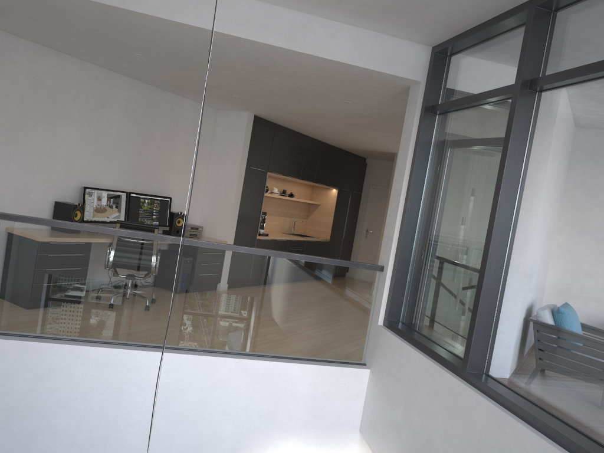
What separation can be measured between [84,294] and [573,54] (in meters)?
3.67

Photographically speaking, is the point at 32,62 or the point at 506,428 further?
the point at 32,62

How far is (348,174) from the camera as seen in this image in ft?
36.0

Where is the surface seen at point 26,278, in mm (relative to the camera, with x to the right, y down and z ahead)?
(-2038, 382, 3875)

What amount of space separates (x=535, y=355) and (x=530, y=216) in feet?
2.65

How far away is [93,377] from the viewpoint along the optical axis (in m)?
3.96

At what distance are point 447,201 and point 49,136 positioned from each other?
14.2 feet

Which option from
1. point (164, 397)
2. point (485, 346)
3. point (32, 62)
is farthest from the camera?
point (32, 62)

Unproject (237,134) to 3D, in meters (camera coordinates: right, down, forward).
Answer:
(-0.96, -1.38, 7.81)

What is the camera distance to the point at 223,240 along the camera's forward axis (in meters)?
7.84

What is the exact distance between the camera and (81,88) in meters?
5.99

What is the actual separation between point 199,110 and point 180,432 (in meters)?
4.89

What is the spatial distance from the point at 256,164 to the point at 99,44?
3.42 m

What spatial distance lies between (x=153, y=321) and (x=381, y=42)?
9.55 ft

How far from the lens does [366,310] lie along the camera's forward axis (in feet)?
15.0

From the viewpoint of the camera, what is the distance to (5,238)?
150 inches

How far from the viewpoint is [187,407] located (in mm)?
4163

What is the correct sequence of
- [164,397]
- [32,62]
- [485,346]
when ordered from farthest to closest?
1. [32,62]
2. [164,397]
3. [485,346]

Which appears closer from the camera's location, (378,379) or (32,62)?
(378,379)

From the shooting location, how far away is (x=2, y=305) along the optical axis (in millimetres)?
3850

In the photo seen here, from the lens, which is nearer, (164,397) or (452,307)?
(452,307)

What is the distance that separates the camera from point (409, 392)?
151 inches

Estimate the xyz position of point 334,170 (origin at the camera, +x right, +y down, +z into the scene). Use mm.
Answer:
(651, -1120, 10404)
